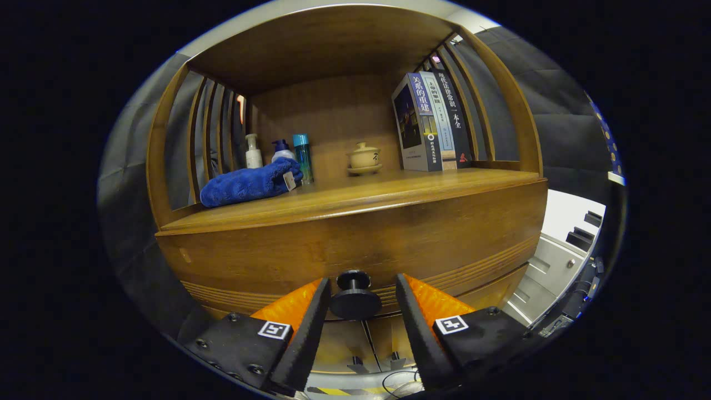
Estimate the camera's range to the blue towel seen at (246, 183). Answer in metres. Answer: Roughly 0.265 m from the viewpoint.
Estimate the camera's range to the lidded cup seen at (364, 157). Answer in metres. Answer: Roughly 0.463 m from the viewpoint.
Estimate the camera's range to pixel (226, 187). Answer in metres. Answer: Roughly 0.256 m from the viewpoint.
Estimate the camera's range to pixel (441, 98). Answer in metres. Answer: Roughly 0.289 m from the viewpoint.
Estimate the camera's range to pixel (256, 119). Answer in metres. Answer: Roughly 0.506 m from the viewpoint.
Estimate the camera's range to pixel (308, 114). Answer in metres. Answer: Roughly 0.521 m from the viewpoint.
what depth is pixel (340, 148) at
Answer in metres. Answer: Looks like 0.558 m.
